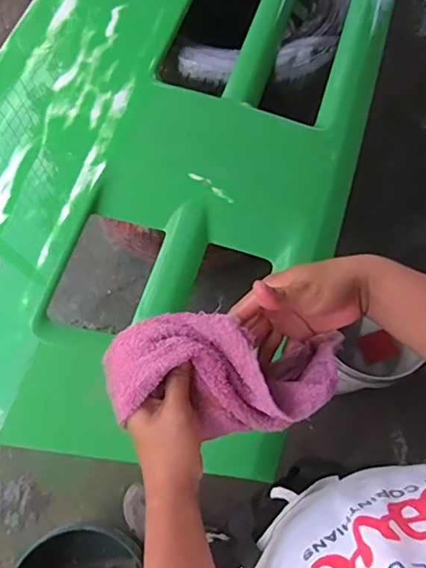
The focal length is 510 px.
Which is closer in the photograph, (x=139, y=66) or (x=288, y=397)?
(x=288, y=397)

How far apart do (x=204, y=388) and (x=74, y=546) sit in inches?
34.27

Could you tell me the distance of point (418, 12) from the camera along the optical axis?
2.112 m

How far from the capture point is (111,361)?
454 mm

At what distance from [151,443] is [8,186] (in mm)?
532

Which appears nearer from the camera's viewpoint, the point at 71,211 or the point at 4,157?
the point at 71,211

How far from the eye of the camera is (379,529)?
353 mm

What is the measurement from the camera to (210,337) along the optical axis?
448 mm

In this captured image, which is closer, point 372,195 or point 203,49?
point 203,49

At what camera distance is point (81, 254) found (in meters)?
1.552

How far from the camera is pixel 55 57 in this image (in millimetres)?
901

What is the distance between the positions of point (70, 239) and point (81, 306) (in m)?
0.736

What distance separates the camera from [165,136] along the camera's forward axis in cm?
84.8

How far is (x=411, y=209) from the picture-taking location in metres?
1.838

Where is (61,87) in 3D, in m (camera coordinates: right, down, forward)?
(-0.260, -0.335, 0.845)

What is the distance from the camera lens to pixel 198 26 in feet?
4.220

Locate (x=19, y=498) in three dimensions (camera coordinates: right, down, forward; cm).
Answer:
(-50.5, 56.0, 128.5)

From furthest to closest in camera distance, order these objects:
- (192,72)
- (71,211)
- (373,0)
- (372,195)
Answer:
(372,195), (373,0), (192,72), (71,211)

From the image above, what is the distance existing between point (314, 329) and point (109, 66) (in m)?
0.626

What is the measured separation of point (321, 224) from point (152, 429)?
56.2 cm

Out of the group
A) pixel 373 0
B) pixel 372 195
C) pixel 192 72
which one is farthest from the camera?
pixel 372 195

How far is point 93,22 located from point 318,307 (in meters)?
0.758

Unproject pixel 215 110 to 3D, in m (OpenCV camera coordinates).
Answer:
(0.003, -0.293, 0.858)
